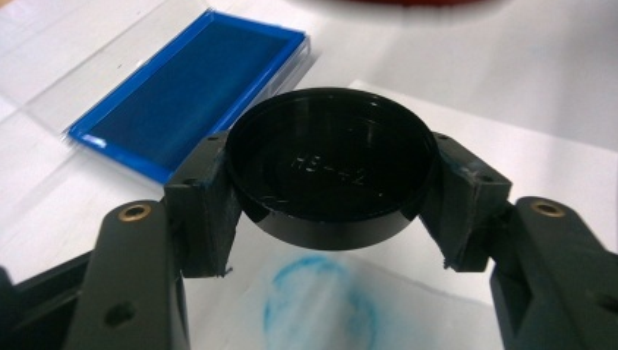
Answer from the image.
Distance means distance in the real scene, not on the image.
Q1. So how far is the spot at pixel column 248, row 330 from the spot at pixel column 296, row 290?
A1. about 2.5cm

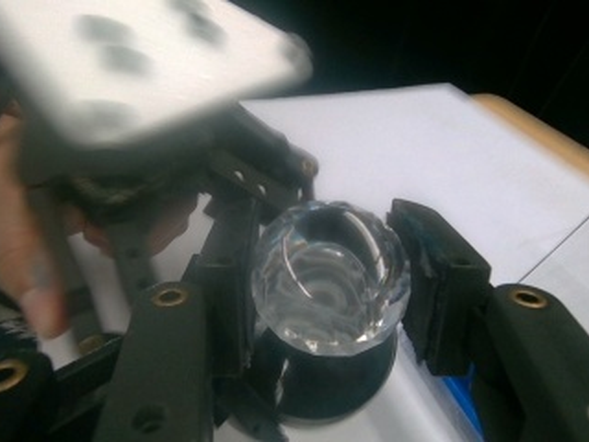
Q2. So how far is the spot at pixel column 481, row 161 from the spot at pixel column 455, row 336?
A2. about 38.0cm

